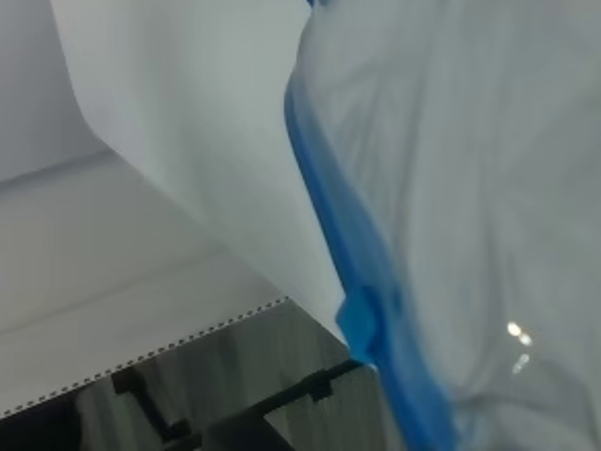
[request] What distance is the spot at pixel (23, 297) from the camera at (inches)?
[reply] The depth is 55.4 in.
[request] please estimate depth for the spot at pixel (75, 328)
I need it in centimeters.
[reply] The depth is 145.9 cm.
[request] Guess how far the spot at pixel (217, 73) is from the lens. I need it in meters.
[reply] Looks like 0.585 m.
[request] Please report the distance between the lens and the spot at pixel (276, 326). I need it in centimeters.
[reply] 245.6 cm, roughly.
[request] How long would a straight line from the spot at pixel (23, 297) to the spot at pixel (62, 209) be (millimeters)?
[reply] Looks like 113 mm.
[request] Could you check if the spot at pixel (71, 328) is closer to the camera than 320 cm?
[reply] yes
